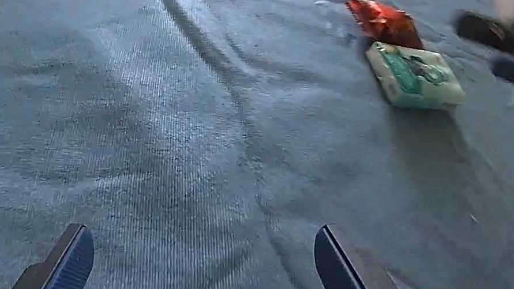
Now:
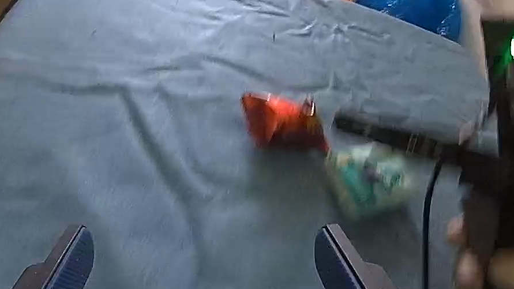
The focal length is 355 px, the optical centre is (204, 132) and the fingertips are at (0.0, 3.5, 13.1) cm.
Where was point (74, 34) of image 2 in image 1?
out of view
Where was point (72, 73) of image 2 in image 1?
out of view
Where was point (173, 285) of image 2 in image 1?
[219, 164]
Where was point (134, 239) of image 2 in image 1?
[172, 114]
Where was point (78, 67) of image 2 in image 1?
out of view
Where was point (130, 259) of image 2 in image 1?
[167, 133]
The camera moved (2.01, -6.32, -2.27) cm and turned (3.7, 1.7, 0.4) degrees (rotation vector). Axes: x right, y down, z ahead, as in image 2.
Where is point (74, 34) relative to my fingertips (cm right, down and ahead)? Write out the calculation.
In image 1: out of view, so can't triangulate
Depth by eye ≈ 31.8 cm
Right of the camera ≈ -12.6 cm
Down from the camera ≈ -9.5 cm
From the fingertips = (right, down, depth) − fingertips = (-12.6, -9.5, 31.8) − (0.0, 3.5, 13.1) = (-12.6, -13.0, 18.7) cm
Between the fingers? no
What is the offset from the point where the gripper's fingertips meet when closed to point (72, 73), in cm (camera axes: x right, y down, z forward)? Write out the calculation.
In image 1: out of view, so can't triangulate
Depth by eye ≈ 28.4 cm
Right of the camera ≈ -11.2 cm
Down from the camera ≈ -5.0 cm
From the fingertips = (right, down, depth) − fingertips = (-11.2, -5.0, 28.4) − (0.0, 3.5, 13.1) = (-11.2, -8.5, 15.3) cm
Between the fingers? no
